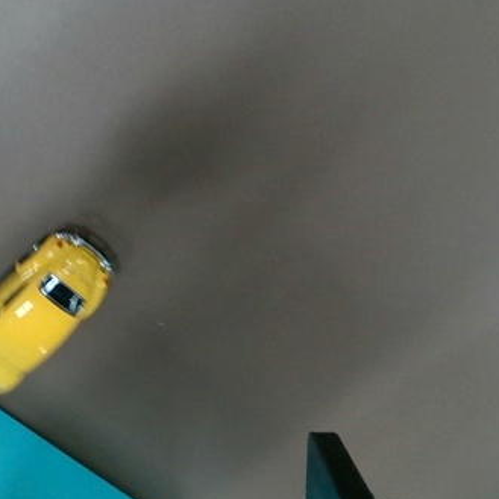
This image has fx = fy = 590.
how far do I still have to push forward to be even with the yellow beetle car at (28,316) 5.5 inches.
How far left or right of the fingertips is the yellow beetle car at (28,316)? Left by 2.6 inches.
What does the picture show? A yellow toy car sits at the left of a plain grey surface, with a flat turquoise object in the bottom left corner and a dark angular object at the bottom edge.
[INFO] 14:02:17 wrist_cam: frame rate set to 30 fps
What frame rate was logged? The logged frame rate is 30 fps.
